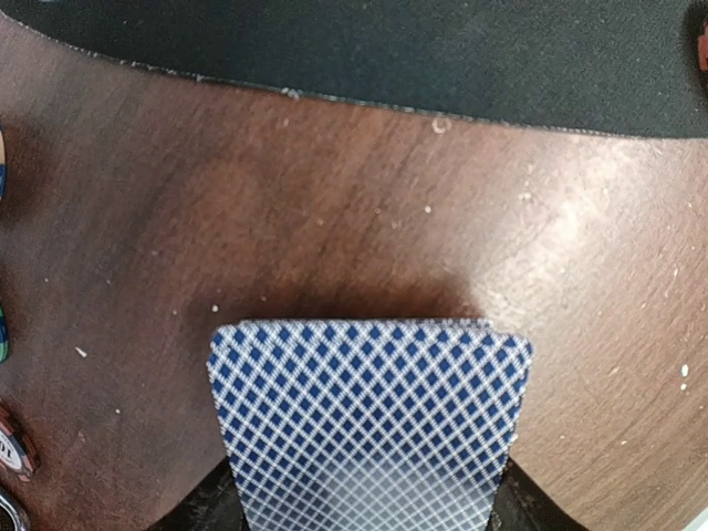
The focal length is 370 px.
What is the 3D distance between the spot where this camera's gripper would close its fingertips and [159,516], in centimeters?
9.1

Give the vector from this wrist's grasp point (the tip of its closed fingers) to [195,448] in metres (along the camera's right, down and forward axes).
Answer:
(-0.052, -0.001, 0.004)

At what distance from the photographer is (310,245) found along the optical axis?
0.080 m

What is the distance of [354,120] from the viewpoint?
7.2cm

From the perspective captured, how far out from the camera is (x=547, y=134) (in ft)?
0.237

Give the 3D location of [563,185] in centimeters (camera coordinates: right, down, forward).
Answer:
(4.6, -2.1, 7.5)

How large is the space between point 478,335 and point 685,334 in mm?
83

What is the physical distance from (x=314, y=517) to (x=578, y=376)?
78 millimetres

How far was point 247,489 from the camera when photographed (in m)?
0.073

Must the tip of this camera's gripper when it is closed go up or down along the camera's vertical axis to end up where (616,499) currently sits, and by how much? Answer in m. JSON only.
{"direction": "down", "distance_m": 0.036}

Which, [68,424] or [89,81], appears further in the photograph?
[68,424]

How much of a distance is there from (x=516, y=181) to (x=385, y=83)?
0.115 feet

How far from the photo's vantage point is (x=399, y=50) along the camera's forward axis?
66 mm

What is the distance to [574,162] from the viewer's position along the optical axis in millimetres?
74

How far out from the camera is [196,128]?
0.237 ft

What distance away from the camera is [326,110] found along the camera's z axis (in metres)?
0.072

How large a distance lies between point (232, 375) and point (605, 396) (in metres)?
0.102

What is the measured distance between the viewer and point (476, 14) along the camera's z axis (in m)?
0.063

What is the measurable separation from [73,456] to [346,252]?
0.439ft

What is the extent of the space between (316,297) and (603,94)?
0.082m

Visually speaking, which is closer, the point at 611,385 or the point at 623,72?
the point at 623,72

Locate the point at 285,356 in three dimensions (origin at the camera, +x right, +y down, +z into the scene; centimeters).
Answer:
(-1.4, 1.5, 6.6)

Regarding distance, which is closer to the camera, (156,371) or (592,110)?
(592,110)

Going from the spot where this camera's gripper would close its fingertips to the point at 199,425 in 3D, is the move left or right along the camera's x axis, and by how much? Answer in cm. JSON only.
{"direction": "left", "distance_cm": 4.8}

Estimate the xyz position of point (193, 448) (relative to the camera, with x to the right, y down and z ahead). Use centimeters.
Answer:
(-5.2, 5.2, 9.7)
